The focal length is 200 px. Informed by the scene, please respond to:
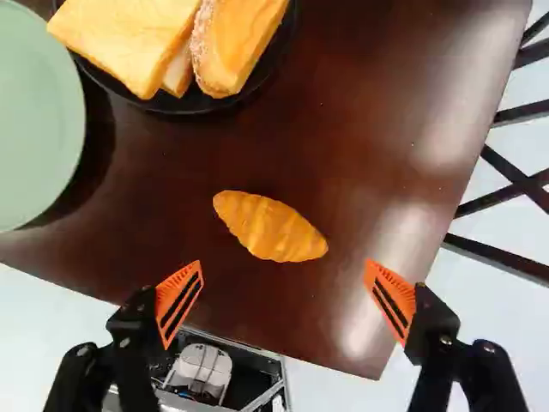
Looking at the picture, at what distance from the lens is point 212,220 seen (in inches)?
9.86

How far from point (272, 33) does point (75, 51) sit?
0.20 meters

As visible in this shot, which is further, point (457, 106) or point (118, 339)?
point (457, 106)

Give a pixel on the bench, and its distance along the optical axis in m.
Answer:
(369, 154), 0.261 m

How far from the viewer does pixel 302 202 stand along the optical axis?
25.9cm

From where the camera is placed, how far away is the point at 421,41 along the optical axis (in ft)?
0.83

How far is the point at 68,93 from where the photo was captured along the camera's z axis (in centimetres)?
20.4

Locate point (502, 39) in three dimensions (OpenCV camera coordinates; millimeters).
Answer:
(301, -242, 260)

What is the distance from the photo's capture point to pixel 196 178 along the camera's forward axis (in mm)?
244

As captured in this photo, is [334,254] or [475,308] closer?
[334,254]

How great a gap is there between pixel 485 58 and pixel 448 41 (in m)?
0.06

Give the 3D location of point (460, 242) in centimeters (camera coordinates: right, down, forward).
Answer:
(38.4, 5.7, 43.9)

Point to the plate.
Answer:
(34, 129)

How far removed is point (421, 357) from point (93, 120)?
14.06 inches

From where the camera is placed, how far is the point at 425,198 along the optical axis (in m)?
0.27

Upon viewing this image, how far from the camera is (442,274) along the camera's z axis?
1.11 metres

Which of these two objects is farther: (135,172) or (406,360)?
(406,360)

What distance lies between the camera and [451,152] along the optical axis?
271mm

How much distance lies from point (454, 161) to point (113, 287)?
465mm
